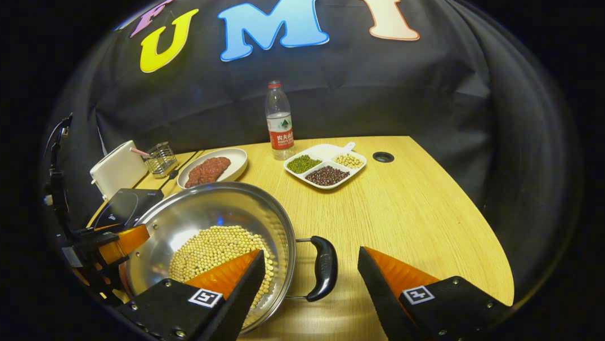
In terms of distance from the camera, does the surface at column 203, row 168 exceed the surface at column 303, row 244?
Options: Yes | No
Yes
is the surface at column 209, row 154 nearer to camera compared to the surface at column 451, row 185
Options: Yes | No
No
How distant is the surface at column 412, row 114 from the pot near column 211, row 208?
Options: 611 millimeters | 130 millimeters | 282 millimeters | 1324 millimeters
611 millimeters
